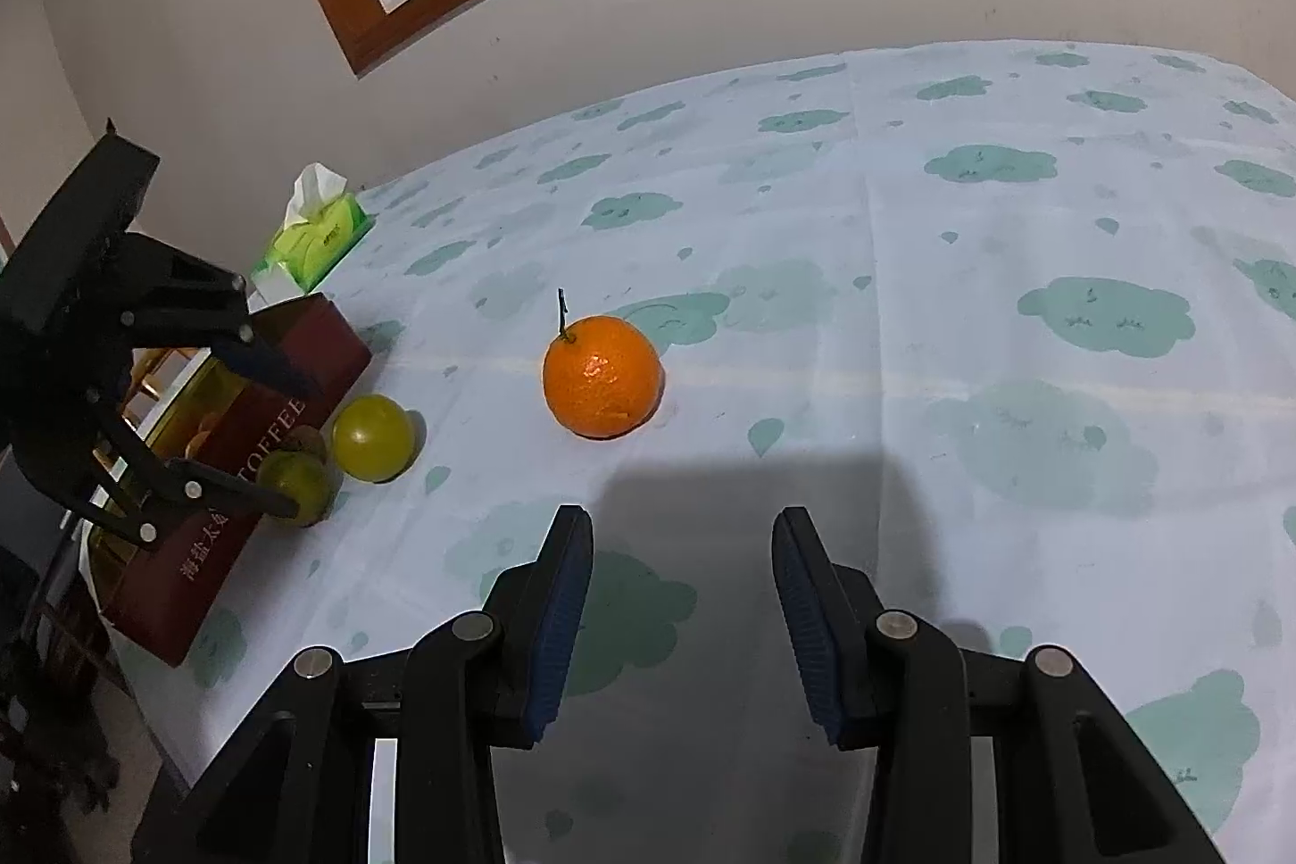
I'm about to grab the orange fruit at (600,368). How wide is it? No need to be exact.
4 cm.
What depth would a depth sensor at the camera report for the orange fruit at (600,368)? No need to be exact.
17 cm.
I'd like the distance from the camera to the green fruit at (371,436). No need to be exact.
19 cm.
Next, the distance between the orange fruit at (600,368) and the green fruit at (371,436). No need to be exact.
10 cm.
